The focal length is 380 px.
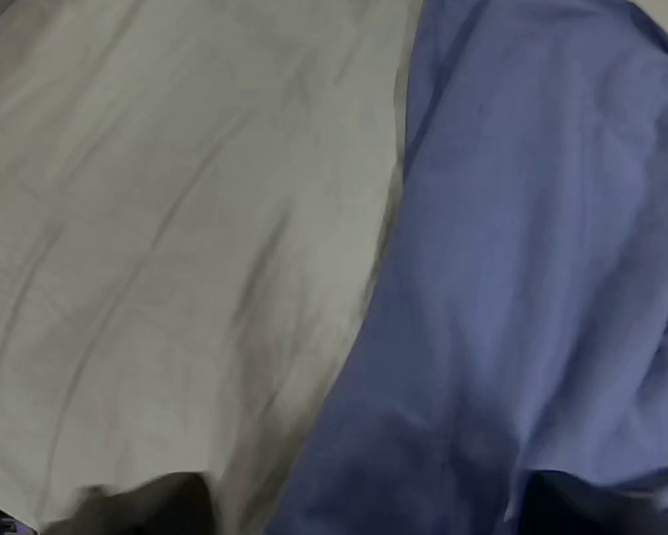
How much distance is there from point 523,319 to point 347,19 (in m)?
0.206

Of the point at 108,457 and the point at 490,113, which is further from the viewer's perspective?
the point at 490,113

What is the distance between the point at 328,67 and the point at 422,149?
0.078 metres

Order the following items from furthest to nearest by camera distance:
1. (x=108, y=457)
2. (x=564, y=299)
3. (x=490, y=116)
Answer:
1. (x=490, y=116)
2. (x=564, y=299)
3. (x=108, y=457)

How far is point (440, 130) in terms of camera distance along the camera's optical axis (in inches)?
6.30

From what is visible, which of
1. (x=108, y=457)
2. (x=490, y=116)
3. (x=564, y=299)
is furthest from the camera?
(x=490, y=116)

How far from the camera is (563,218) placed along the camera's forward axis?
0.524ft

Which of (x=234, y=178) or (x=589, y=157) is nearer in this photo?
(x=234, y=178)

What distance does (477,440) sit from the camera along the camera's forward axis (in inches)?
5.02

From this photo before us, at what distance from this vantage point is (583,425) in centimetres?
12.4

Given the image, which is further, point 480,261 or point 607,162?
point 607,162

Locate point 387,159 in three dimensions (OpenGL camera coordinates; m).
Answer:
(0.023, 0.048, -0.162)

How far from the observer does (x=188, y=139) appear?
6.66 inches

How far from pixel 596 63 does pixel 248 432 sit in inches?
13.52

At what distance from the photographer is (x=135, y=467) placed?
4.36 inches

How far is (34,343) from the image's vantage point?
0.422 ft

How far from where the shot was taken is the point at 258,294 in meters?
0.137

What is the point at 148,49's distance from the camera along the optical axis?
8.16 inches

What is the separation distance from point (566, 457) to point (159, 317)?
17.1 centimetres

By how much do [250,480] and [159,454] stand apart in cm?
3.4

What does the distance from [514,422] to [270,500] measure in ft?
0.318

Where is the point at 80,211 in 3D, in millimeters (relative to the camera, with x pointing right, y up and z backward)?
(-121, 29, -154)

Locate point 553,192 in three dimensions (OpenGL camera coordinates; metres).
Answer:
(0.108, 0.040, -0.165)
